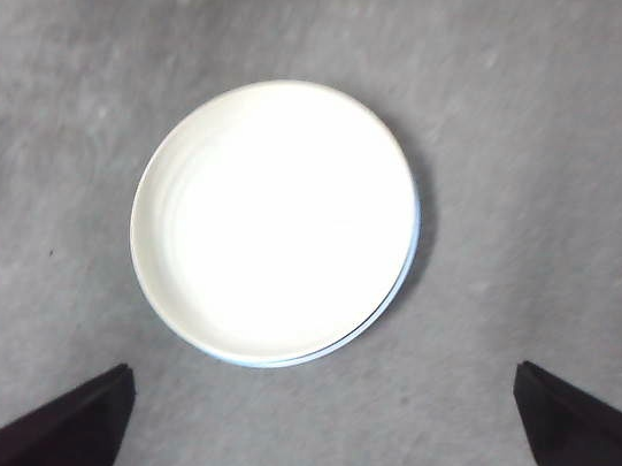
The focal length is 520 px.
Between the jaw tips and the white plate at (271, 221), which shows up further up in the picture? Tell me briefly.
The white plate at (271, 221) is further up in the picture.
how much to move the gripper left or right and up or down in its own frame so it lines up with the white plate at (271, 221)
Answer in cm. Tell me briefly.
You'd move 4.0 cm left and 4.6 cm down.
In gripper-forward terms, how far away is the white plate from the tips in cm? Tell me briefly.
27.0 cm along the approach axis.
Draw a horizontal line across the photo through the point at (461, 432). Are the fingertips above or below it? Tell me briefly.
In the photo, the fingertips are above the point at (461, 432).
